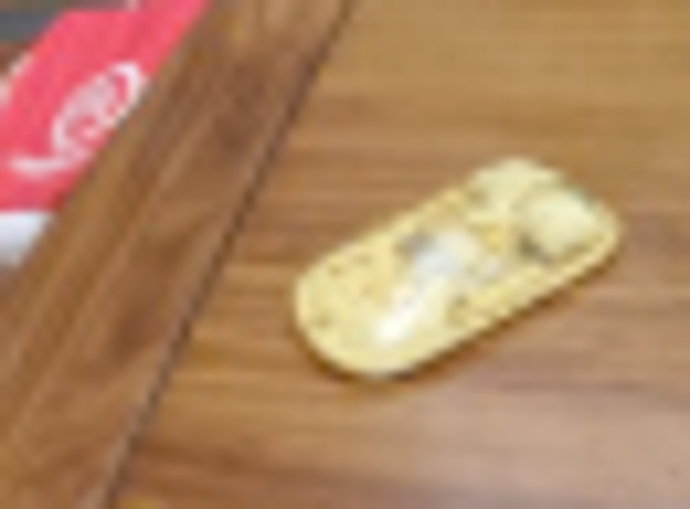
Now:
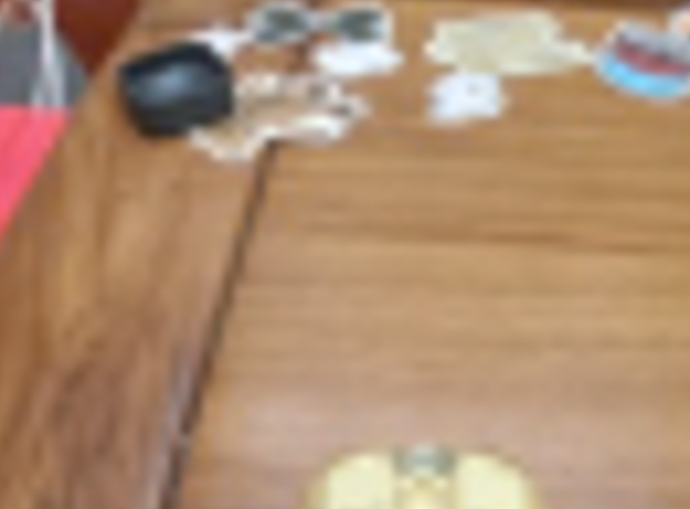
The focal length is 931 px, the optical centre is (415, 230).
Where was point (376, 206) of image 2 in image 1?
out of view
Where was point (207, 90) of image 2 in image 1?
out of view
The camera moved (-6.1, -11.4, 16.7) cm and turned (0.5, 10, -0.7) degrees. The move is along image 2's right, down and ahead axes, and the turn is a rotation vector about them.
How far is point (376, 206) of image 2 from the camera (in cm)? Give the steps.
Same point in image 1: out of view, so can't triangulate
Estimated depth ≈ 30.6 cm
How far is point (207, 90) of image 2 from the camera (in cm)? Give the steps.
Same point in image 1: out of view, so can't triangulate
Estimated depth ≈ 33.1 cm
